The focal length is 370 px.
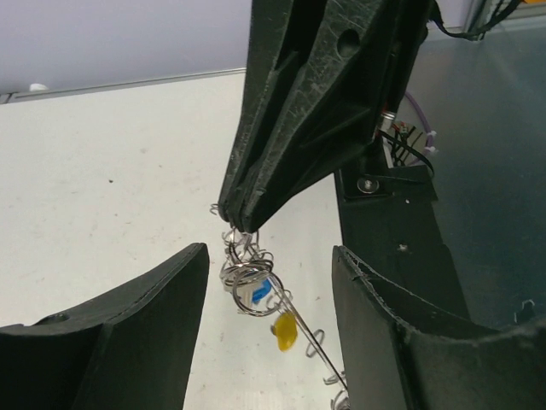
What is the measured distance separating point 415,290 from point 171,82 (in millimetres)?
610

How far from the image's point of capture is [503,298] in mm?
417

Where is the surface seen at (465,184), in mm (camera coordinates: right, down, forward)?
(271, -28, 511)

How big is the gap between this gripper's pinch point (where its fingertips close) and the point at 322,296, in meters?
0.32

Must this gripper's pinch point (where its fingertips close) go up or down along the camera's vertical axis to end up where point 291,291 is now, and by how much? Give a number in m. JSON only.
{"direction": "down", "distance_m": 0.090}

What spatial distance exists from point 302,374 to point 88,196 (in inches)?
17.17

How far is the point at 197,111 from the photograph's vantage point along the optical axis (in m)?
0.68

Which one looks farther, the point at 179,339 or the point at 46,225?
the point at 46,225

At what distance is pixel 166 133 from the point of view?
0.66m

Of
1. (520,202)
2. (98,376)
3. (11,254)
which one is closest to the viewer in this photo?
(98,376)

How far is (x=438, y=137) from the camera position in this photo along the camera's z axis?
0.57 metres

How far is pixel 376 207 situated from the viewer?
1.668 feet

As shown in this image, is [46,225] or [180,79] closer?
[46,225]

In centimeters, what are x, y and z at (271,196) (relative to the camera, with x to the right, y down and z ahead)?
(0.0, -0.4, 15.0)

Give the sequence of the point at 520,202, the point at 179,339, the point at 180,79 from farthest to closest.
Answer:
the point at 180,79 → the point at 520,202 → the point at 179,339

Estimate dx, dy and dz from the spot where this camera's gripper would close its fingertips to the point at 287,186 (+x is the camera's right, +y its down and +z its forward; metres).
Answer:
(0.008, -0.027, 0.008)

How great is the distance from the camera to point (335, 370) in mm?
372

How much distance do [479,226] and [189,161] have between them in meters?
0.44

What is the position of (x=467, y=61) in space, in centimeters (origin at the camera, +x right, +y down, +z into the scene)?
(35.3, -25.8, 65.7)

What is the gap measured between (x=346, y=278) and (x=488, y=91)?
64.0cm

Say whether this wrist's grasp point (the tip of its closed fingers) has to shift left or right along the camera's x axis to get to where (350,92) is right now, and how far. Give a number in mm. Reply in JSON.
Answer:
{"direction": "right", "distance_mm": 36}

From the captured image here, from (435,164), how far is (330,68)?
459 mm

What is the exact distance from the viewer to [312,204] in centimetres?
53.0

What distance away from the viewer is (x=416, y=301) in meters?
0.09

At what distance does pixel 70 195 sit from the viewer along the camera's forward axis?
0.61 meters

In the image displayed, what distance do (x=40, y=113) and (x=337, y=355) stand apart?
2.399 ft

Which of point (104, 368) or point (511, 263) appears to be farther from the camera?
point (511, 263)
